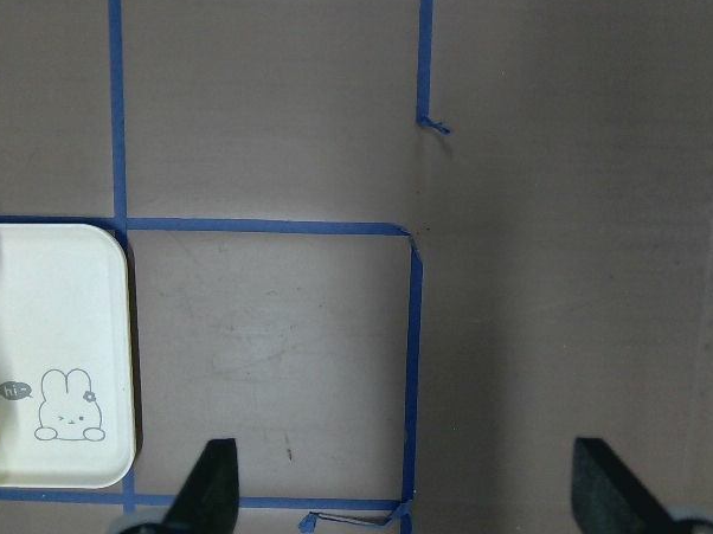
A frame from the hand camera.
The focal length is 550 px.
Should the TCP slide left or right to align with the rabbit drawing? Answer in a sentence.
The rabbit drawing lies to the gripper's left.

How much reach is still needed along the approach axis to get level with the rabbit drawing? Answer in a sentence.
The axial distance from the jaws to the rabbit drawing is 11.4 in.

